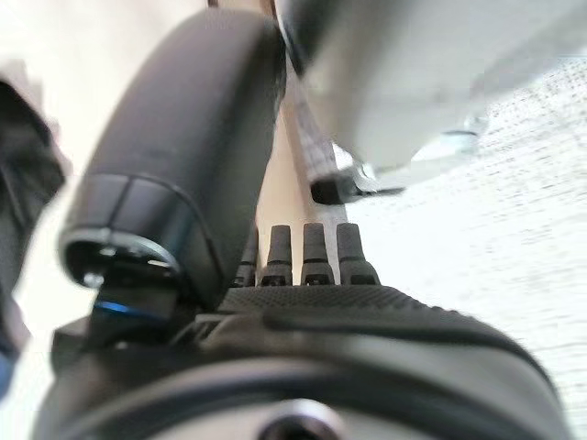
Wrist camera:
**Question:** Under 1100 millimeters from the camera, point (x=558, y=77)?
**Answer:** Yes.

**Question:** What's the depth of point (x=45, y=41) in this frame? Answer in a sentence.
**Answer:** The picture puts point (x=45, y=41) at a depth of 356 millimeters.

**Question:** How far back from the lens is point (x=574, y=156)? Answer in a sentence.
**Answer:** In this image, the depth of point (x=574, y=156) is roughly 442 millimeters.

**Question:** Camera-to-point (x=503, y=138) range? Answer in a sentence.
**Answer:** The camera sees point (x=503, y=138) at a depth of 477 millimeters.

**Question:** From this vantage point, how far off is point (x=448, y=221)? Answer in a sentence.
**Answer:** The camera is separated from point (x=448, y=221) by 512 millimeters.

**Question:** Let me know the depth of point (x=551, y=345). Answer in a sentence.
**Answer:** The distance from the camera to point (x=551, y=345) is 468 millimeters.

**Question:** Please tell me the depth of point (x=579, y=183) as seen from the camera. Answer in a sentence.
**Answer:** From where the picture was taken, point (x=579, y=183) is about 441 millimeters away.

